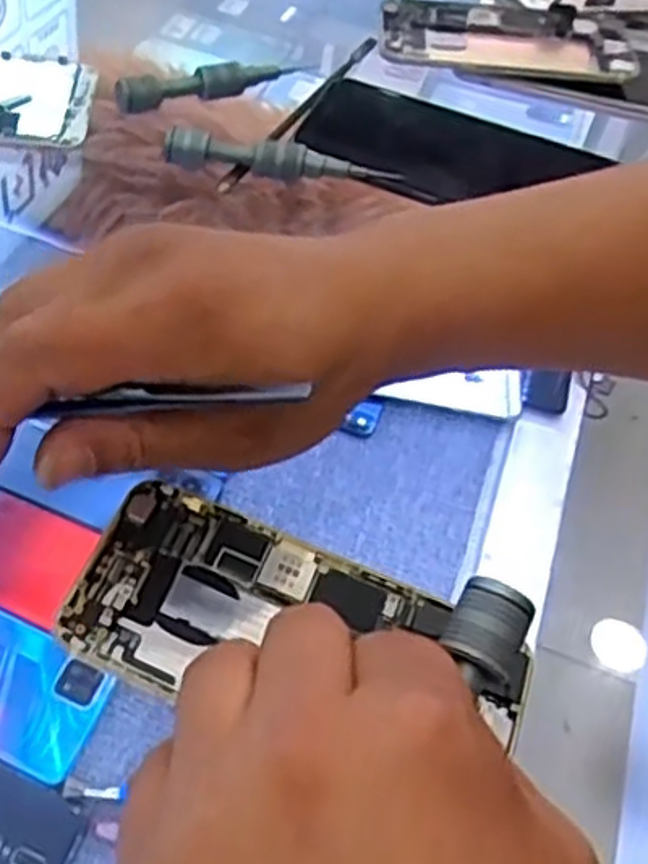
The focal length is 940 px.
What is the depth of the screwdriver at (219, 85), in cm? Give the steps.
Opposite edges: (115, 98), (301, 69)
Actual size across the view ≈ 9.8 cm
Size in the image = √((301 - 115)² + (98 - 69)²) = 188 px
Distance = focal length × actual size / size in the image = 940 × 9.8 / 188 = 49.0 cm
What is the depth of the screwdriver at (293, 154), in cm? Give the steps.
Opposite edges: (163, 145), (399, 175)
Actual size across the view ≈ 11.4 cm
Size in the image = √((399 - 163)² + (175 - 145)²) = 238 px
Distance = focal length × actual size / size in the image = 940 × 11.4 / 238 = 45.0 cm
